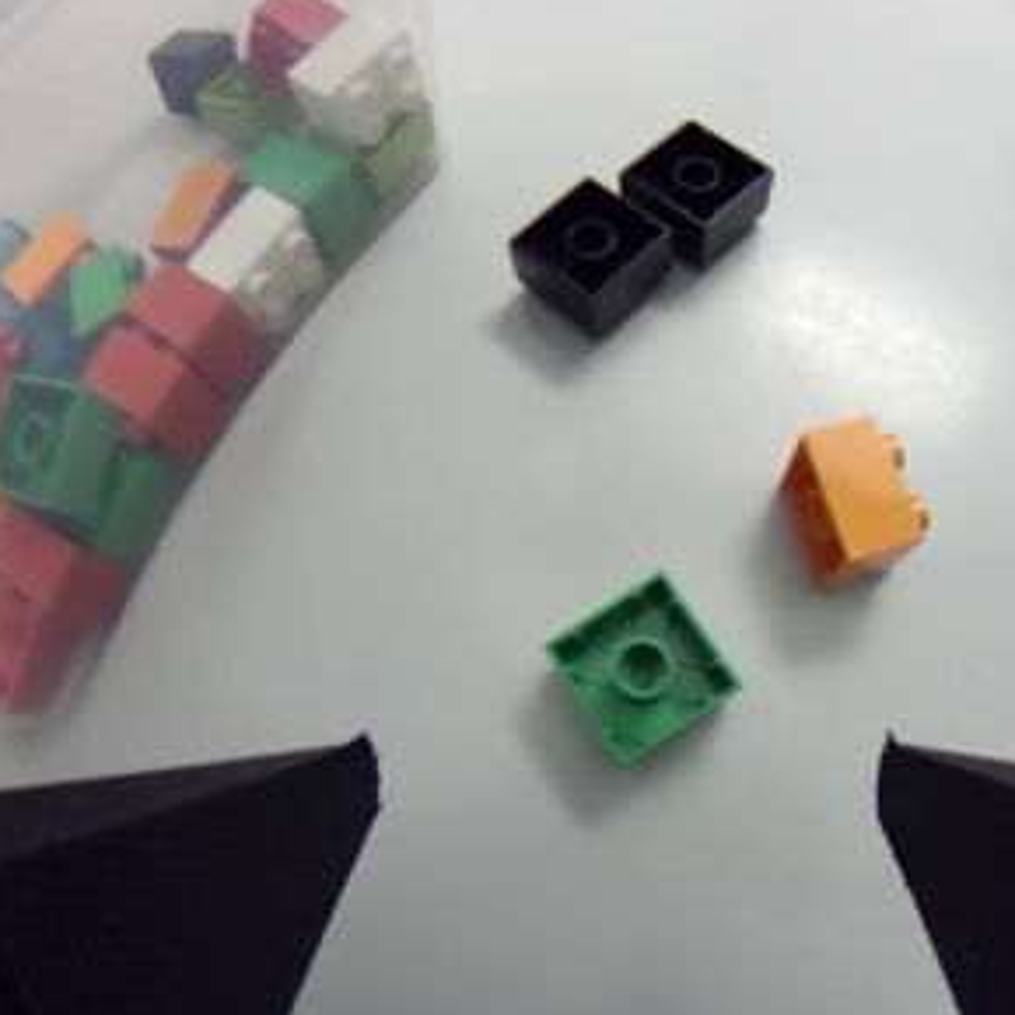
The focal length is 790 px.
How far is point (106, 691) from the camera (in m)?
0.193
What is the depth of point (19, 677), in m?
0.163
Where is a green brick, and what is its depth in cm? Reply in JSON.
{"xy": [642, 666], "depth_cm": 17.8}
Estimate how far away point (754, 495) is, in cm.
20.2
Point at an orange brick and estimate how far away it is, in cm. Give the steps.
Location: (852, 498)
Endpoints: (827, 427), (878, 572)
Size in pixels = sqrt((878 - 827)^2 + (572 - 427)^2) = 154 px
Real size: about 3.4 cm
Distance from the camera = focal length * real size / size in pixels = 790 * 3.4 / 154 = 17.4 cm
